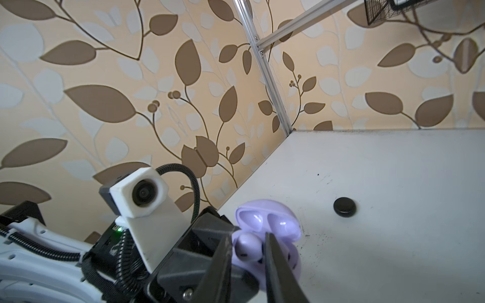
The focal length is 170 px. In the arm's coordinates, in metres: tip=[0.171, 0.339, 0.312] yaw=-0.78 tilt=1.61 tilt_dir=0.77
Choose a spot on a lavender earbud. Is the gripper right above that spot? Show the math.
Lavender earbud: pixel (245, 245)
Where the gripper would land: (260, 263)
Gap right in the picture: about -0.006 m
Gap up in the picture: about 0.009 m
Picture right, in the arm's axes = (cos(yaw), sin(yaw)) = (cos(-0.78), sin(-0.78)) = (0.711, -0.703)
Picture up, in the arm's axes = (-sin(yaw), cos(yaw)) = (0.703, 0.711)
Move = gap right * picture right + gap up * picture up = -0.006 * (0.711, -0.703) + 0.009 * (0.703, 0.711) = (0.002, 0.011) m
Goal = tip + move = (0.171, 0.339) + (0.002, 0.011) = (0.173, 0.350) m
Length of the move = sqrt(0.002^2 + 0.011^2) = 0.011 m
Lined up (within 0.02 m)? 0.011 < 0.02, so yes
